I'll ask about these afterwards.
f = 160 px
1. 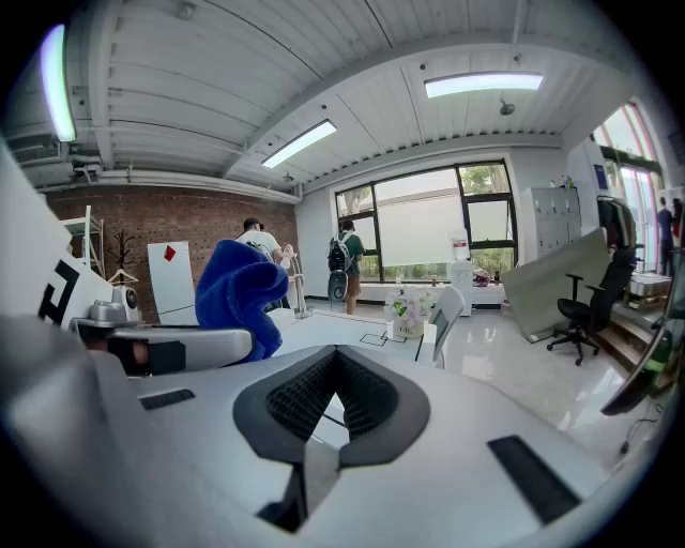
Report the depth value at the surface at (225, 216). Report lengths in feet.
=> 8.4 feet
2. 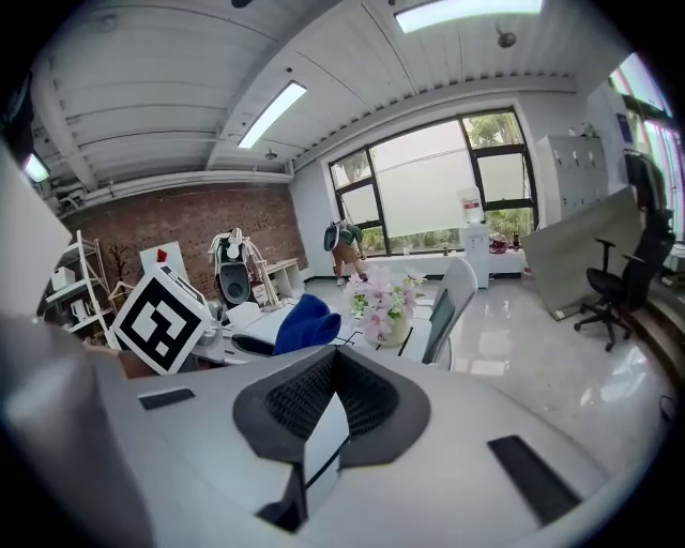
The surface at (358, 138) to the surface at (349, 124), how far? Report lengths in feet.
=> 1.0 feet
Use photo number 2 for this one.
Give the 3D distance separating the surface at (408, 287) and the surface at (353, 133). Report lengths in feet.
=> 10.1 feet
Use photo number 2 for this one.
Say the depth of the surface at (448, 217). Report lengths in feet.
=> 7.6 feet
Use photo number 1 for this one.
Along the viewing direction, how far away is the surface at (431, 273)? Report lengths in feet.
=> 9.5 feet
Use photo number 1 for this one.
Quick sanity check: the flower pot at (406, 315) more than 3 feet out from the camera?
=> no
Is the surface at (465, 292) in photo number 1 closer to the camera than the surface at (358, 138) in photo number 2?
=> yes
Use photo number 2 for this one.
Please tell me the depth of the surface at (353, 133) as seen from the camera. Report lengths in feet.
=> 7.5 feet
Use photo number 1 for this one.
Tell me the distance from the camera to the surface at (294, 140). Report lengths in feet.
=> 5.2 feet
